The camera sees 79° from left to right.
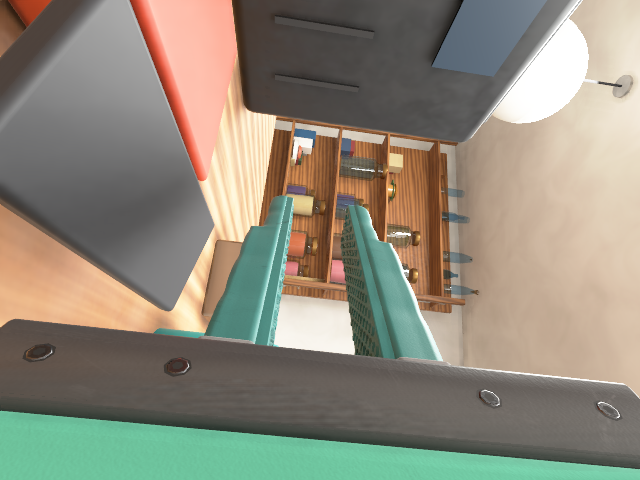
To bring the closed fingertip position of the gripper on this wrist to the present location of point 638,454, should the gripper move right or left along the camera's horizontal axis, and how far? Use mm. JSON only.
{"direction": "right", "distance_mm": 56}

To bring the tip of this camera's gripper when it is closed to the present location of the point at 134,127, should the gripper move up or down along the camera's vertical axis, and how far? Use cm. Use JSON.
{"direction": "up", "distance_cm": 2.5}

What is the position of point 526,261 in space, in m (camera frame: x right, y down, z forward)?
(1.776, 0.185, 3.311)

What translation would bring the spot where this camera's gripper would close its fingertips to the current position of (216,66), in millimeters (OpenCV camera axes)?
(-65, -101, 37)

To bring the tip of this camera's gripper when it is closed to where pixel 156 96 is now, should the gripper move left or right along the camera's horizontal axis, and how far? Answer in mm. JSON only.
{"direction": "left", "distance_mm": 53}

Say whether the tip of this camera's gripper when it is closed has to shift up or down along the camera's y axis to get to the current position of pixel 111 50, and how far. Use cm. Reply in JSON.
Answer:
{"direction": "up", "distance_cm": 3.9}

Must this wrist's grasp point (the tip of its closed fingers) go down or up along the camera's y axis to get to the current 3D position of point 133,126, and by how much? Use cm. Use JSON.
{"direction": "up", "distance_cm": 2.6}

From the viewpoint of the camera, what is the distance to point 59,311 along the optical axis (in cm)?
20.7

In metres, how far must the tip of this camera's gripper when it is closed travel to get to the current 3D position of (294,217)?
4.204

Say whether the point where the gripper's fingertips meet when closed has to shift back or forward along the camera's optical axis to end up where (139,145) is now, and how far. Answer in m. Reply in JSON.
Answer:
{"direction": "back", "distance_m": 0.081}

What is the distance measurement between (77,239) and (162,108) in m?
0.052

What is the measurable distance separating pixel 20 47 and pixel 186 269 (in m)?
0.147

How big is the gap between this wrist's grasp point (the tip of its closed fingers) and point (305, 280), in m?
3.631

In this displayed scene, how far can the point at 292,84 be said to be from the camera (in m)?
0.607

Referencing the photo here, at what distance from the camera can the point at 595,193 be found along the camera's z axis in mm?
2633

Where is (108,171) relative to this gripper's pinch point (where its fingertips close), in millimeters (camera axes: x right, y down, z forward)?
(-63, -11, -92)

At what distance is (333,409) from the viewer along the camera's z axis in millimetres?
66

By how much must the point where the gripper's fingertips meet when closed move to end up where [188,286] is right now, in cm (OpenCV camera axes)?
(-15.9, 6.7, 26.1)

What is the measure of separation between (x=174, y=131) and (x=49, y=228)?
61mm

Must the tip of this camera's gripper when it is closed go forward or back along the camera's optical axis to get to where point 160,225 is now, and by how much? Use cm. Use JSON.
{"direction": "back", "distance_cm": 4.4}
